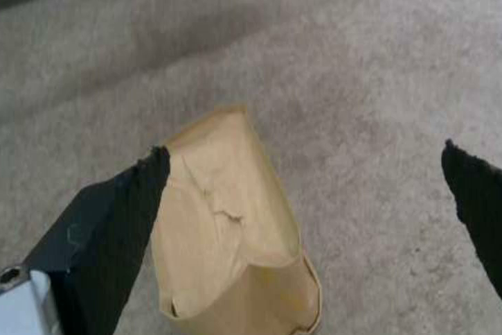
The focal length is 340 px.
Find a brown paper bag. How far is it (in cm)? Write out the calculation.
Position in the image: (239, 284)
Edges: (157, 278), (296, 224)
Apparent span = sqrt((296 - 157)^2 + (278 - 224)^2) = 149 px
Actual span ≈ 9.6 cm
Depth = focal length * actual span / apparent span = 340 * 9.6 / 149 = 21.9 cm
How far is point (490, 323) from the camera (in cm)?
23.8
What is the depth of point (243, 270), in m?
0.203
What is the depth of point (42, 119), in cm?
43.9
